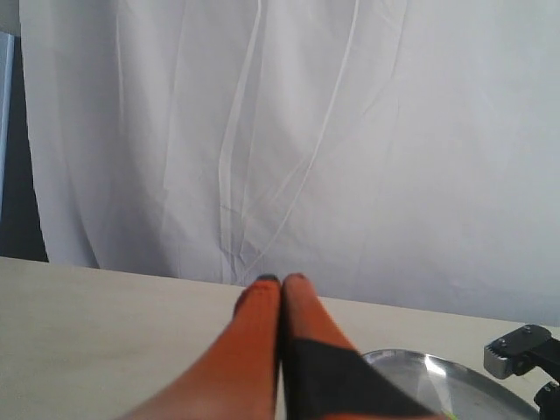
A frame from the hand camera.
If I'm looking through this camera, how far away is point x=108, y=243?
[A] 26.1 centimetres
[B] 76.1 centimetres
[C] 44.6 centimetres
[D] 15.3 centimetres
B
I'd like to know which is nearer the camera: point x=250, y=303 or point x=221, y=122.
[A] point x=250, y=303
[B] point x=221, y=122
A
How far off is point x=65, y=171 from whoever took this picture?
[A] 72.5 centimetres
[B] 154.8 centimetres
A
depth check: point x=196, y=390 vs point x=36, y=229, which is farther
[A] point x=36, y=229
[B] point x=196, y=390
A
